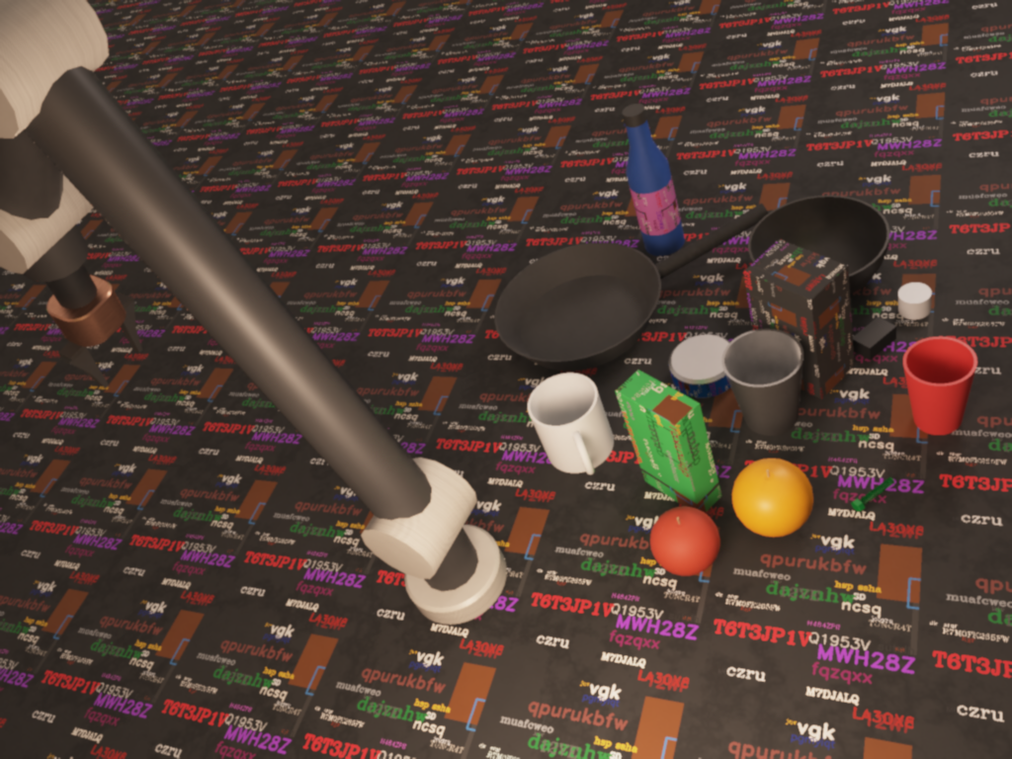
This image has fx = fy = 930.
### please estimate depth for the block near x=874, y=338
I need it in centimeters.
112.2 cm

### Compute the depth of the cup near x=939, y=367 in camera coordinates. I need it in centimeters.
102.5 cm

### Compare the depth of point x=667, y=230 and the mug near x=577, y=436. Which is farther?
Point x=667, y=230

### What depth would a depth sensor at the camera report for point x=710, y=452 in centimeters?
100.4 cm

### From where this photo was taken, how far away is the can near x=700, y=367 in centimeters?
115.8 cm

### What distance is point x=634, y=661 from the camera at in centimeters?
96.0 cm

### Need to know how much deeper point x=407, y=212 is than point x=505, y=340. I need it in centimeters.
37.5 cm

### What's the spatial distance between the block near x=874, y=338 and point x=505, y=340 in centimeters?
47.6 cm

